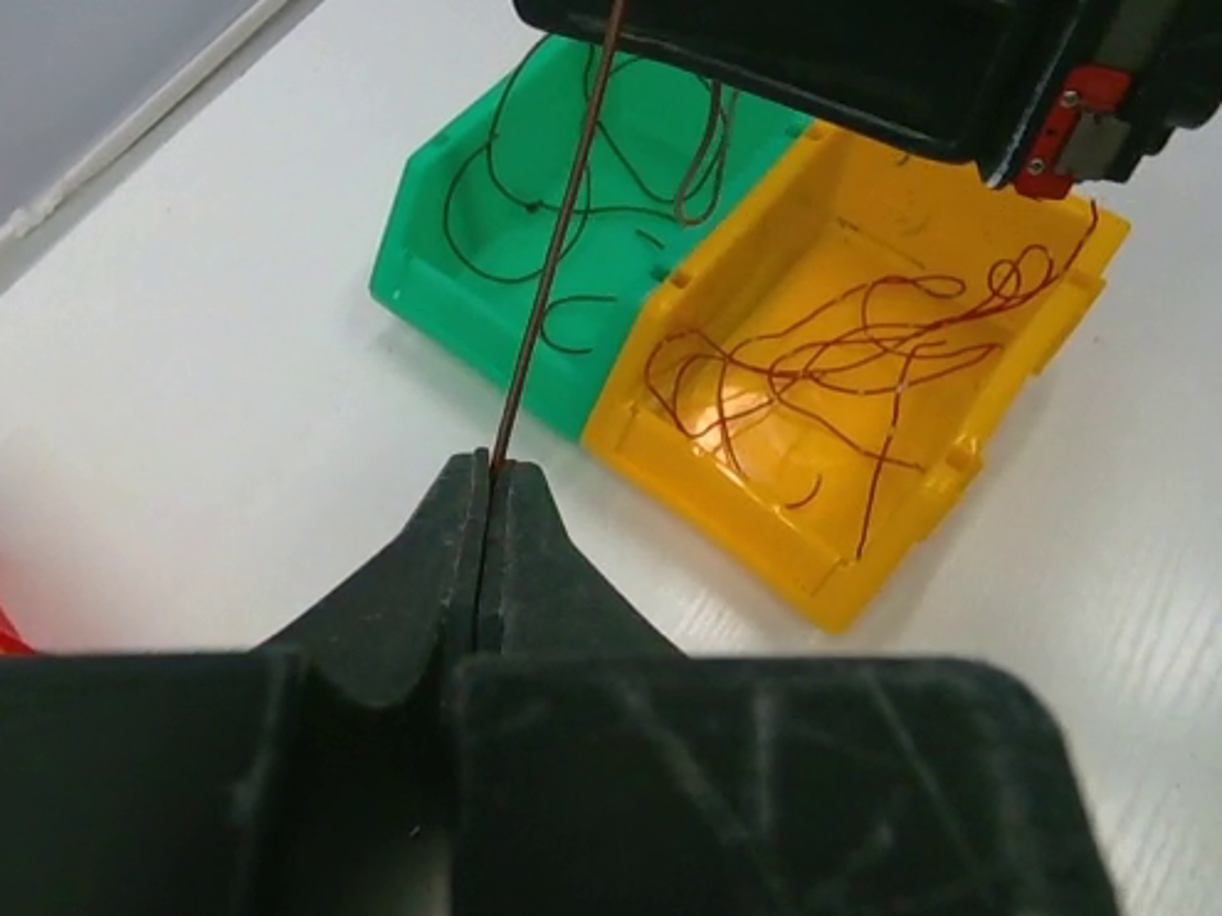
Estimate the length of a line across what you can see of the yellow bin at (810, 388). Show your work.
Physical size ≈ 11.8 cm
Edge pixels: (716, 228), (987, 435)
Apparent size = √((987 − 716)² + (435 − 228)²) = 341 px
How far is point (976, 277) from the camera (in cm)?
40.9
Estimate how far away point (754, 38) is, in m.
0.154
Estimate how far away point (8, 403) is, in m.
0.454
